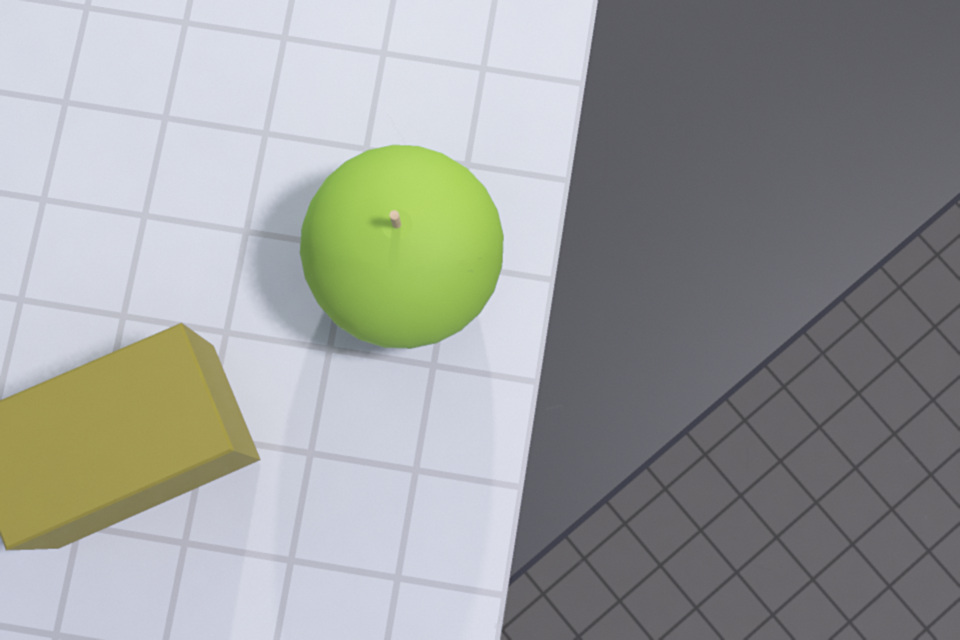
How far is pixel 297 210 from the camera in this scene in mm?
401

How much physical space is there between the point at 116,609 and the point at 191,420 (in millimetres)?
77

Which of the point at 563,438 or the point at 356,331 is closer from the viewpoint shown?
the point at 356,331

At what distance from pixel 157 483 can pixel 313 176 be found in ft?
0.377

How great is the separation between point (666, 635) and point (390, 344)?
925mm

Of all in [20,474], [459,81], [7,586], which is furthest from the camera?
[459,81]

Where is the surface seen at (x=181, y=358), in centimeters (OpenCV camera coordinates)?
(-8.3, 1.1, 34.7)

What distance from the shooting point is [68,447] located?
34.3cm

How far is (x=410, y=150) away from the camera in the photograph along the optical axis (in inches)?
14.09

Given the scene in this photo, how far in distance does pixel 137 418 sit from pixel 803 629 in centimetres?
99.9

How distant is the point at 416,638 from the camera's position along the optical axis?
37.9cm

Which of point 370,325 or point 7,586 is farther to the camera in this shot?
point 7,586

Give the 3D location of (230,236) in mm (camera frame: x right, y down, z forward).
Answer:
(-80, -27, 400)

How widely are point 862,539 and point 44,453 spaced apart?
3.383 ft

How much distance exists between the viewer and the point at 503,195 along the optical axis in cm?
40.2

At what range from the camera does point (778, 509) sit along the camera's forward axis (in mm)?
1234

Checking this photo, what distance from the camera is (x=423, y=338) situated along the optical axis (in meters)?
0.360

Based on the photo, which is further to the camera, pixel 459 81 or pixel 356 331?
pixel 459 81

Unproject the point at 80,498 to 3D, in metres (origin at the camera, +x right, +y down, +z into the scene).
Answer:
(-0.109, 0.049, 0.341)

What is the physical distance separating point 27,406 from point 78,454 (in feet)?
0.065

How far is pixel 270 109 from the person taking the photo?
40.7 cm

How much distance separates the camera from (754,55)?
1.348 ft

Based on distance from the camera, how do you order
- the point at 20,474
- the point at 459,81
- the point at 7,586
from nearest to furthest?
1. the point at 20,474
2. the point at 7,586
3. the point at 459,81
